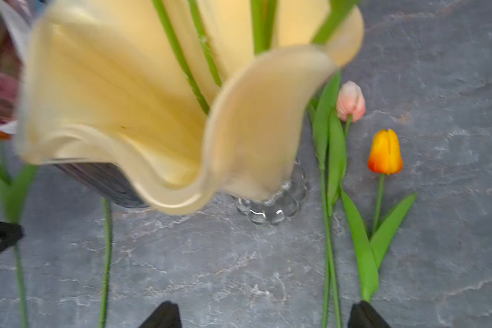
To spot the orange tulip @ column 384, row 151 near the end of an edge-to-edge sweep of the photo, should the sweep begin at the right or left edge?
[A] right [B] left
B
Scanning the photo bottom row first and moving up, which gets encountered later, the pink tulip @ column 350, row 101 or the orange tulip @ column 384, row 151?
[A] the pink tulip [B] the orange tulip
A
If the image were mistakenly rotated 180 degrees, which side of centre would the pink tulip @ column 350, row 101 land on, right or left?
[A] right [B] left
B
